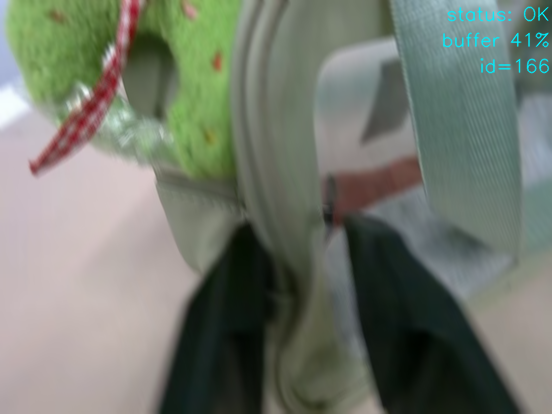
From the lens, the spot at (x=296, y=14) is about 64 mm away.
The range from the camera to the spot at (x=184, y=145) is 82 mm.
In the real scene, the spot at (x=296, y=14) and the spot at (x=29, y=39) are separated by 85 mm, point to point.
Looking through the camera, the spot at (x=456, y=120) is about 84 mm away.
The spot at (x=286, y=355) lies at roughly 87 mm from the camera.
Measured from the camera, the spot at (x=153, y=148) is 89 mm away.
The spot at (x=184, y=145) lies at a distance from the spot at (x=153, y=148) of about 13 mm.
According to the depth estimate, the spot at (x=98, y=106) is 92 mm from the camera.
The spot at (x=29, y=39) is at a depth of 100 mm.
